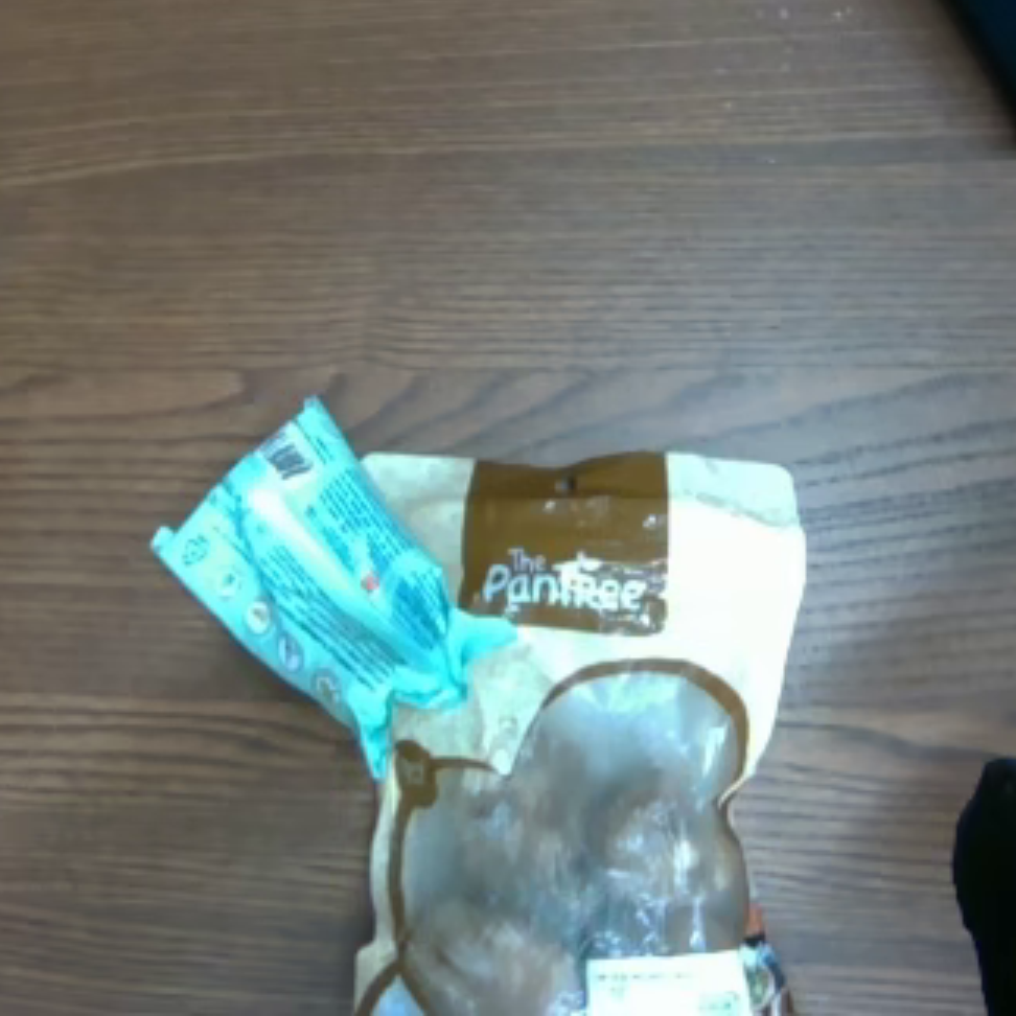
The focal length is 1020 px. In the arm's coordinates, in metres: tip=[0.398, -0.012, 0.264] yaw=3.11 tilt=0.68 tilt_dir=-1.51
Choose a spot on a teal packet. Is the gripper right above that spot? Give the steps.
Teal packet: pixel (293, 556)
Where the gripper would land: (485, 719)
Gap right in the image: about -0.063 m
Gap up in the image: about 0.051 m
Image right, in the arm's axes = (cos(yaw), sin(yaw)) = (cos(3.11), sin(3.11)) = (-1.000, 0.032)
Image up, in the arm's axes = (-sin(yaw), cos(yaw)) = (-0.032, -1.000)
Move = gap right * image right + gap up * image up = -0.063 * (-1.000, 0.032) + 0.051 * (-0.032, -1.000) = (0.061, -0.053) m
Target = tip + move = (0.398, -0.012) + (0.061, -0.053) = (0.459, -0.065) m
Distance to move = sqrt(0.061^2 + (-0.053)^2) = 0.081 m
Lined up (within 0.02 m)? 0.081 >= 0.02, so no
